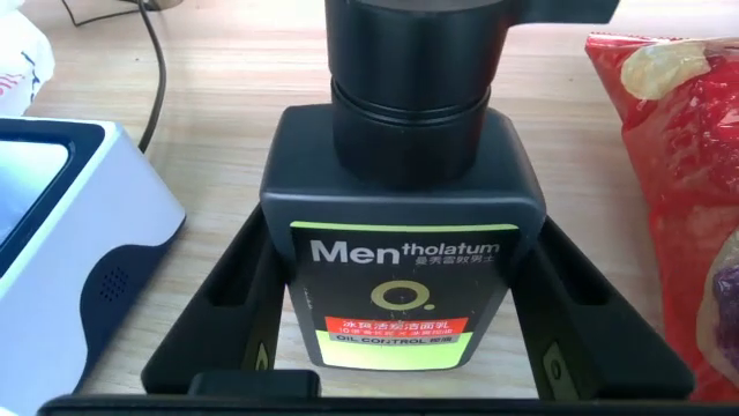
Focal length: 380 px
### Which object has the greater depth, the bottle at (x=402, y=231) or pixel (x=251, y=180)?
pixel (x=251, y=180)

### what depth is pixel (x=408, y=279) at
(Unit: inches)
4.0

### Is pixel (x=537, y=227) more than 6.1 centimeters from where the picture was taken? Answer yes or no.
Yes

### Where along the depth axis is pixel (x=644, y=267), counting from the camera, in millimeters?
179

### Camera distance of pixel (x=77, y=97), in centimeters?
31.4

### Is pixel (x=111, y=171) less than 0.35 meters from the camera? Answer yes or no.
Yes

